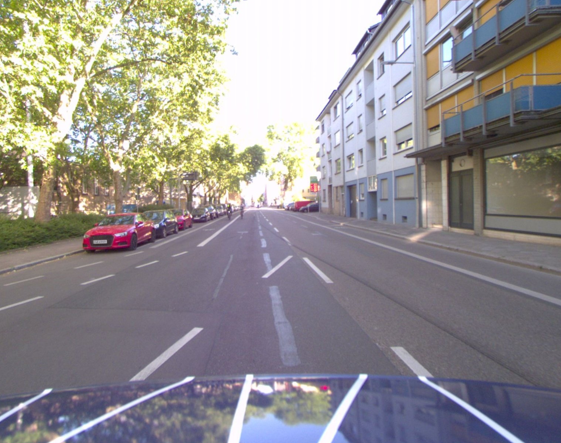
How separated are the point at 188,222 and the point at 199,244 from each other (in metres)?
9.46

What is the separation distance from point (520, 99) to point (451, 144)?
3358 mm

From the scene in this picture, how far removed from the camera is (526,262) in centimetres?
918

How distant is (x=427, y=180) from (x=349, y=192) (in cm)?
1523

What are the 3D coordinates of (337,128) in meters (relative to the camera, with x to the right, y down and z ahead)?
(5.80, -9.75, 35.19)

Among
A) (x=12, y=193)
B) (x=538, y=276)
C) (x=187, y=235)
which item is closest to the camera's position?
(x=538, y=276)

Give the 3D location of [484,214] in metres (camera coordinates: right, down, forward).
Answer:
(7.69, -0.32, 13.60)

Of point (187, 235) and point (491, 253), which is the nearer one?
point (491, 253)

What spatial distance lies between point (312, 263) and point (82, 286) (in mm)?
5732

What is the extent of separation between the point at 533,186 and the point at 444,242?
4.04 metres

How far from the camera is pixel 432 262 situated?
990 centimetres

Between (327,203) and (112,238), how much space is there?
106ft

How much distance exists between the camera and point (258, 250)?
1201 centimetres

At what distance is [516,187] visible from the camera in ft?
44.6

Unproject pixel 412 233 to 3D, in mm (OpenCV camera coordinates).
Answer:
(6289, 518, 16911)

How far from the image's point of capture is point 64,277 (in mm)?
8160

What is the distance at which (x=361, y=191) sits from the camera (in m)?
28.6

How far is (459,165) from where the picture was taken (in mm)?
15024

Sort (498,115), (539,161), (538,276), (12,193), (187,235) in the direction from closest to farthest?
1. (538,276)
2. (498,115)
3. (539,161)
4. (187,235)
5. (12,193)

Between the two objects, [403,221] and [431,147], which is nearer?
[431,147]

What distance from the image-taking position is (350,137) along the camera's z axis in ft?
105

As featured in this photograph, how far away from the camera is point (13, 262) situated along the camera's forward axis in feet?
32.8

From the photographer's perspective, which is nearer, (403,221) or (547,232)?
(547,232)
